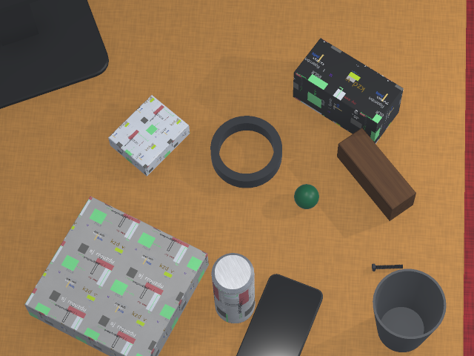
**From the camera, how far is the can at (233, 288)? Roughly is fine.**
1.7 m

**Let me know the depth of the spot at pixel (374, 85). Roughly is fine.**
1.9 m

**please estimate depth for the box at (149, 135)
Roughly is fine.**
1.9 m

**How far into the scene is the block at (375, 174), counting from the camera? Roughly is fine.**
1.9 m

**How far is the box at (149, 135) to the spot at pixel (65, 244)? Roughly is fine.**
0.2 m

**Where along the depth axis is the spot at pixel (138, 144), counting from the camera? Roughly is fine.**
1.9 m

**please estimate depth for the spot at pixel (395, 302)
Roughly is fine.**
1.8 m

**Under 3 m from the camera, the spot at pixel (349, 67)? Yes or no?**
Yes

